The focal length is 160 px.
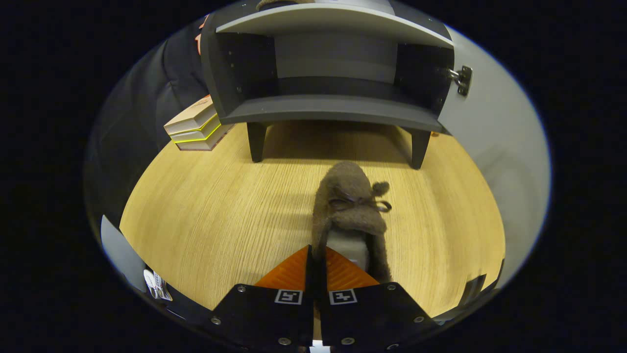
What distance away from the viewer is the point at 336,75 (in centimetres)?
34.8

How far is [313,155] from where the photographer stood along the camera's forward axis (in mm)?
285

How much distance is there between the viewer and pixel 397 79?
0.313m

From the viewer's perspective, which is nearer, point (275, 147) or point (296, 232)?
point (296, 232)

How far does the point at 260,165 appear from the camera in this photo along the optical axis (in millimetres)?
277

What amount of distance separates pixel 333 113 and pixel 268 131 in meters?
0.204

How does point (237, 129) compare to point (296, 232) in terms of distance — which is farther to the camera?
point (237, 129)

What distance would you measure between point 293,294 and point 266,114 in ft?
0.754

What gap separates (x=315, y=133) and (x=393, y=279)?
12.97 inches

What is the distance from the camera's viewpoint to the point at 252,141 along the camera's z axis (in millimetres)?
257

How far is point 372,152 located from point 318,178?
123mm

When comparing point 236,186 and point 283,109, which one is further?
point 236,186

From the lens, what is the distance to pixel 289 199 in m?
0.231

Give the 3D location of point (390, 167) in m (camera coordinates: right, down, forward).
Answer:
(0.129, -0.031, 0.263)

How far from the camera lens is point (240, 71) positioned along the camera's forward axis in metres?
0.179

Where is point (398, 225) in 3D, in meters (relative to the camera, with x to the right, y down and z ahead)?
(0.114, 0.068, 0.199)

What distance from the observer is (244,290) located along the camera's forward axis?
6.3 centimetres

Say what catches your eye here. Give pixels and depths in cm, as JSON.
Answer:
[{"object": "counter", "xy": [205, 215], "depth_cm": 22.0}, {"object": "open cabinet", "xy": [333, 105], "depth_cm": 20.4}]
